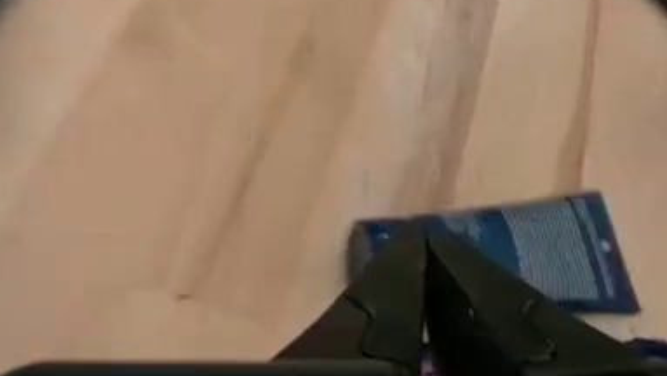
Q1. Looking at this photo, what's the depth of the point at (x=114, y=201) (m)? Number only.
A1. 0.195

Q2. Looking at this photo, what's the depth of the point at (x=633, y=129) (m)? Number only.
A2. 0.234

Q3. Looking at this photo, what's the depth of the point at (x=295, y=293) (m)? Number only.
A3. 0.188

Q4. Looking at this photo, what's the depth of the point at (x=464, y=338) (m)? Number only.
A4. 0.075

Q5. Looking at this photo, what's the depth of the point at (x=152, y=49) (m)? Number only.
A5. 0.223

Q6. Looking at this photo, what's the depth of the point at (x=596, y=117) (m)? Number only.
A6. 0.235

